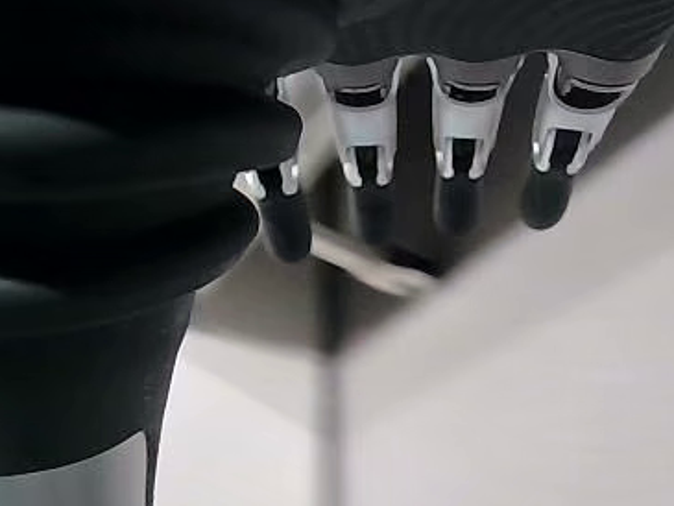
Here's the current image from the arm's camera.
Which is closest to the camera between the point at 305,274 and the point at 628,340?
The point at 628,340.

Depth estimate for the point at 654,486, please. No need to be exact. Write numbers in words.
Fifty-nine centimetres.

What's the depth to the point at 510,133? No need to be exact. Write numbers in words.
One hundred seven centimetres.

